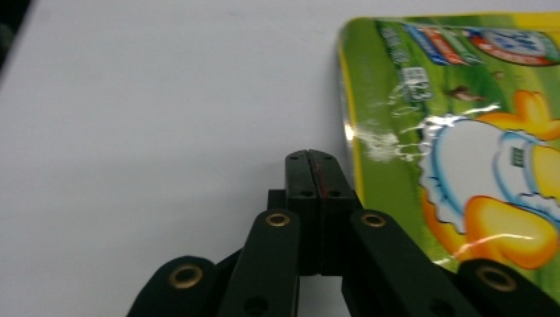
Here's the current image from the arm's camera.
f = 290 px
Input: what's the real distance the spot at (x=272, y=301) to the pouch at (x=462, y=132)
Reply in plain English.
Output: Roughly 10.1 centimetres.
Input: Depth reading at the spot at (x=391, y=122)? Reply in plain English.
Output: 11.4 centimetres, roughly.
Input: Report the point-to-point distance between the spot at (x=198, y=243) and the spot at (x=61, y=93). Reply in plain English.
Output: That's roughly 10.5 centimetres.
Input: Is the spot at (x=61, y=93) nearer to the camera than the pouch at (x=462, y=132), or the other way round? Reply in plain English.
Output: Going with the pouch at (x=462, y=132).
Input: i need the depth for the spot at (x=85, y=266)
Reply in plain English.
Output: Its depth is about 10.0 centimetres.
